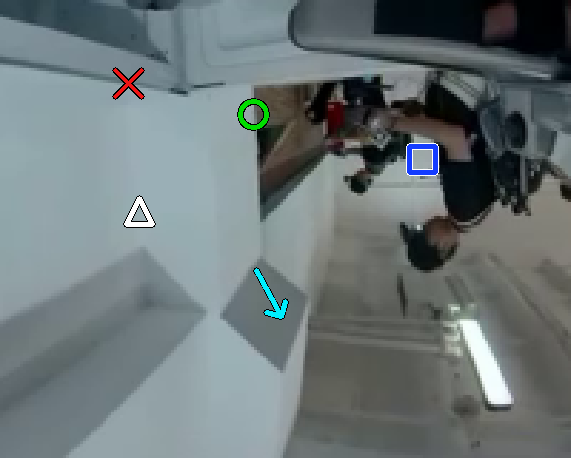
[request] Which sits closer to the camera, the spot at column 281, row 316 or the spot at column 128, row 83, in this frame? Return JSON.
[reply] {"value": "spot at column 128, row 83"}
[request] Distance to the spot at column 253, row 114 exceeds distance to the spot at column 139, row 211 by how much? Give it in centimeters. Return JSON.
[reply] {"value_cm": 29.4}
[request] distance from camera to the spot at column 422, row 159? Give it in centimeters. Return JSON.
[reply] {"value_cm": 573.2}
